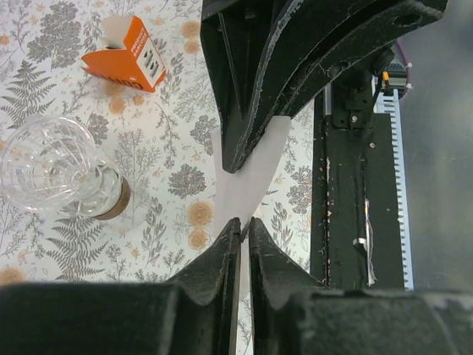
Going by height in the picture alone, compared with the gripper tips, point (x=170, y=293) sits lower.
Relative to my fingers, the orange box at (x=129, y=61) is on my left.
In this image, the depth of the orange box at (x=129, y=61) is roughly 0.51 m.
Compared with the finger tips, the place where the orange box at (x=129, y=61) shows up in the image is higher.
